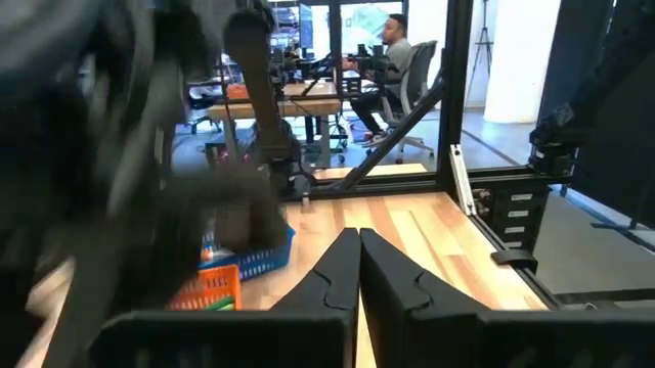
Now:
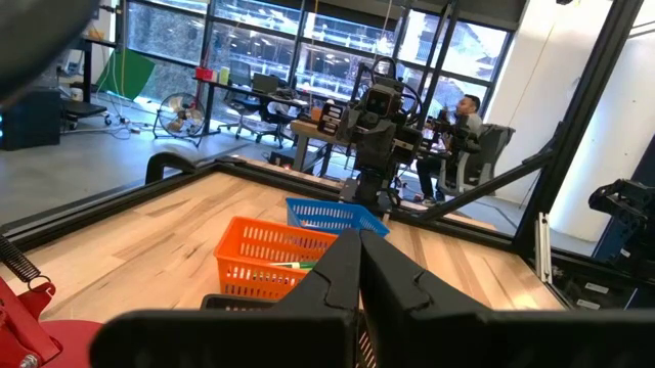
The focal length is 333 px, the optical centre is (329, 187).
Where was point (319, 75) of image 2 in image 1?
hidden
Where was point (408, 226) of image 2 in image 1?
[331, 201]
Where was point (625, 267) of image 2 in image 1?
[542, 168]
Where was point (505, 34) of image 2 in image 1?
out of view
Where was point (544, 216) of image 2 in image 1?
[456, 147]
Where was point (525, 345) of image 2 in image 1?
on the gripper
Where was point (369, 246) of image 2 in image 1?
on the gripper
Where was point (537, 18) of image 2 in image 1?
out of view
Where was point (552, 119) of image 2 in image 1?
hidden
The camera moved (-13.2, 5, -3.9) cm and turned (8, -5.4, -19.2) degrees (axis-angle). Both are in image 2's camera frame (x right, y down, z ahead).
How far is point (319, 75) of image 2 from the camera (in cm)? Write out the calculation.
Same point in image 1: hidden, so can't triangulate
Depth by eye ≈ 391.9 cm
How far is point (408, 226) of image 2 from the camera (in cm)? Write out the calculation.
Same point in image 1: (331, 201)
Lens distortion: small
Without the rotation = (331, 201) rotated by (-8, 5.4, 19.2) degrees = (350, 253)
Parallax in x = 350 - 408 = -58 px
Pixels from centre = 350 - 329 = 21 px
Depth = (focal length * move right - pixels from centre * move ahead) / parallax = (333 * (-13.2) - 21 * (-3.9)) / (-58) = (-4395.6 - (-81.9)) / (-58) = -4313.7 / (-58) = 74.4 cm
